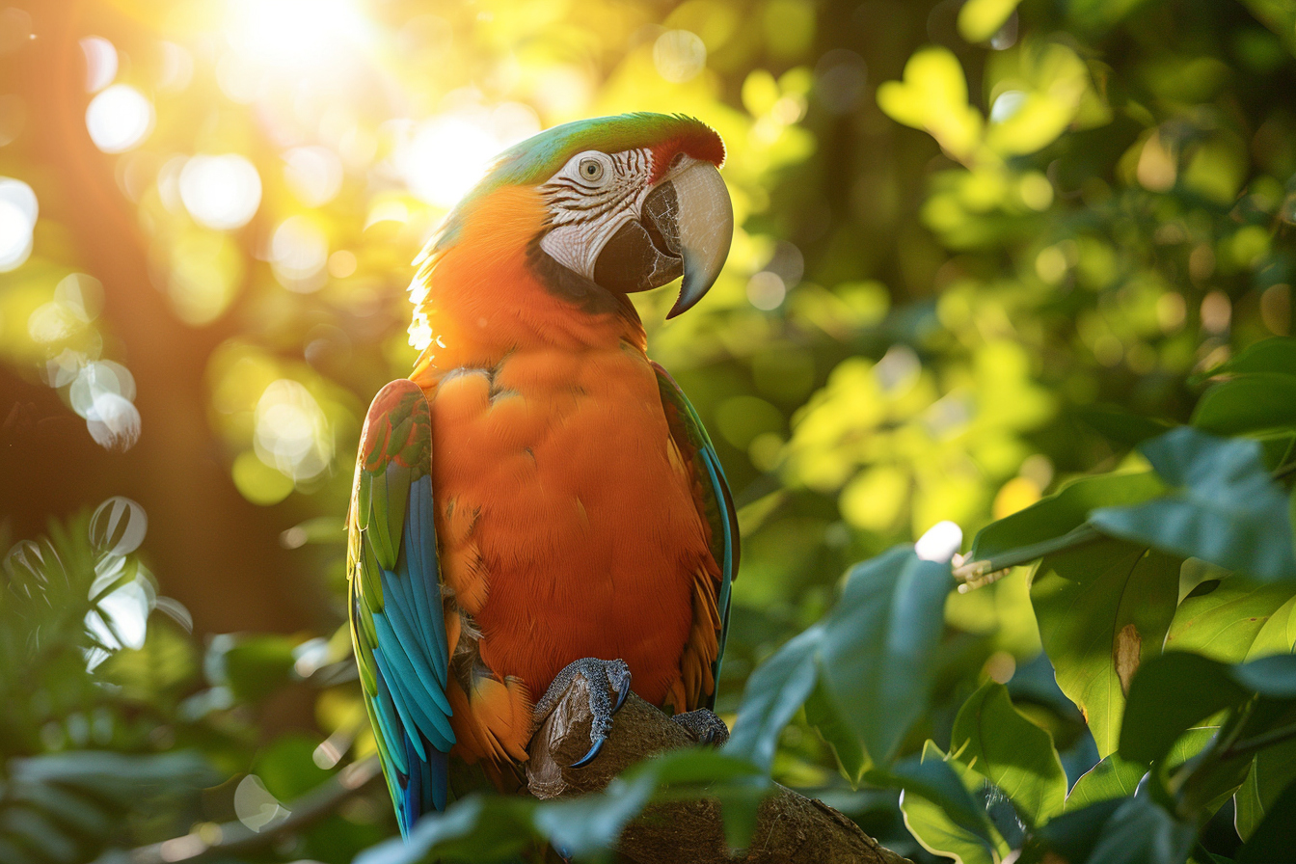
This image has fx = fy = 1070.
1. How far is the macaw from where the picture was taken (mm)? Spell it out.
Four hundred forty-one millimetres.
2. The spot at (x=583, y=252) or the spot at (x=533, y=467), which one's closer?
The spot at (x=533, y=467).
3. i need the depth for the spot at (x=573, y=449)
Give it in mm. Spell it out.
Four hundred forty-four millimetres.
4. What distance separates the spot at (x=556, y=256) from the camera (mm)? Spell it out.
Five hundred four millimetres.
